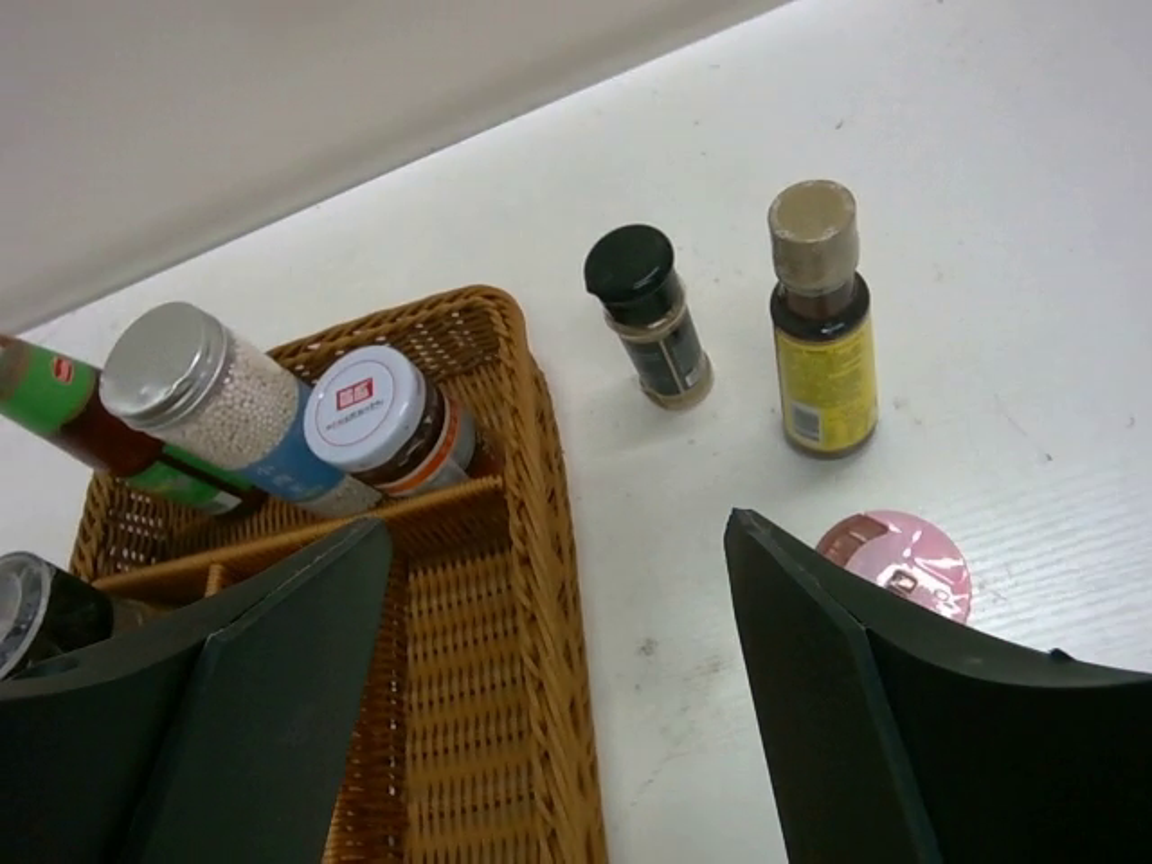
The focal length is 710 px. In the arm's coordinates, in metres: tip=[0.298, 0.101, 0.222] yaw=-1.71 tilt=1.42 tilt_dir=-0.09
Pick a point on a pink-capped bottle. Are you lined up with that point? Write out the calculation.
Pink-capped bottle: pixel (895, 564)
Spot straight below the gripper: (732, 701)
Error right in the image ≈ 0.071 m
Error up in the image ≈ 0.016 m
Image right, in the arm's axes = (cos(yaw), sin(yaw)) = (cos(-1.71), sin(-1.71)) = (-0.139, -0.990)
Image up, in the arm's axes = (-sin(yaw), cos(yaw)) = (0.990, -0.139)
Move = error right · image right + error up · image up = 0.071 · (-0.139, -0.990) + 0.016 · (0.990, -0.139) = (0.006, -0.073) m
Goal = tip + move = (0.298, 0.101) + (0.006, -0.073) = (0.304, 0.028) m
Length of the move = √(0.006² + (-0.073)²) = 0.073 m
Lined up (within 0.02 m)? 0.073 ≥ 0.02, so no
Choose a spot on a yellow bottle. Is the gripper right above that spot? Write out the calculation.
Yellow bottle: pixel (823, 324)
Spot straight below the gripper: (732, 701)
Error right in the image ≈ 0.067 m
Error up in the image ≈ 0.108 m
Image right, in the arm's axes = (cos(yaw), sin(yaw)) = (cos(-1.71), sin(-1.71)) = (-0.139, -0.990)
Image up, in the arm's axes = (-sin(yaw), cos(yaw)) = (0.990, -0.139)
Move = error right · image right + error up · image up = 0.067 · (-0.139, -0.990) + 0.108 · (0.990, -0.139) = (0.098, -0.081) m
Goal = tip + move = (0.298, 0.101) + (0.098, -0.081) = (0.396, 0.020) m
Length of the move = √(0.098² + (-0.081)²) = 0.127 m
Lined up (within 0.02 m)? 0.127 ≥ 0.02, so no
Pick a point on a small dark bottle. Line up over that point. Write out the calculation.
Small dark bottle: pixel (648, 335)
Spot straight below the gripper: (732, 701)
Error right in the image ≈ -0.007 m
Error up in the image ≈ 0.150 m
Image right, in the arm's axes = (cos(yaw), sin(yaw)) = (cos(-1.71), sin(-1.71)) = (-0.139, -0.990)
Image up, in the arm's axes = (-sin(yaw), cos(yaw)) = (0.990, -0.139)
Move = error right · image right + error up · image up = -0.007 · (-0.139, -0.990) + 0.150 · (0.990, -0.139) = (0.149, -0.014) m
Goal = tip + move = (0.298, 0.101) + (0.149, -0.014) = (0.447, 0.087) m
Length of the move = √(0.149² + (-0.014)²) = 0.150 m
Lined up to begin with (within 0.02 m)? 0.150 ≥ 0.02, so no
